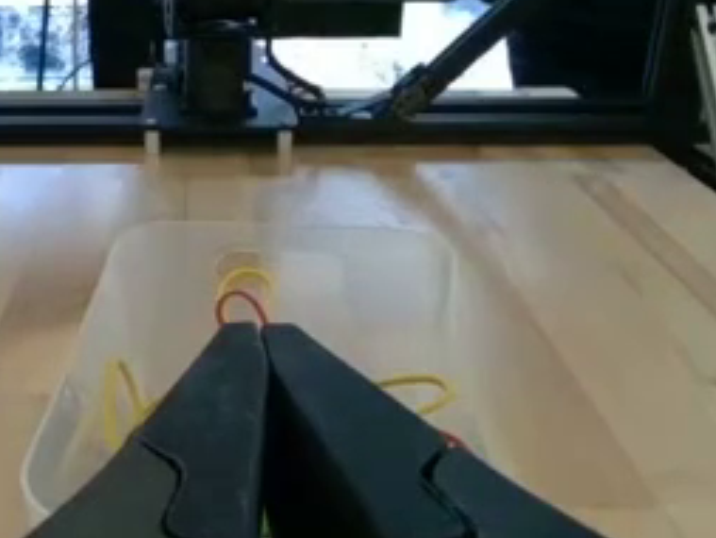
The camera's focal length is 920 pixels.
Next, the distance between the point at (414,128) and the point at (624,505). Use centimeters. 45.0 centimeters
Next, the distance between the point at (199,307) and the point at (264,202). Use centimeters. 22.1 centimeters
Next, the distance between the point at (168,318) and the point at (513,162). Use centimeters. 40.7 centimeters
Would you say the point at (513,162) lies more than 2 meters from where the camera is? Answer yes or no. no
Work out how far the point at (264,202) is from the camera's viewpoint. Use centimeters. 64.5 centimeters
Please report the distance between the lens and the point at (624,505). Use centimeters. 38.6 centimeters
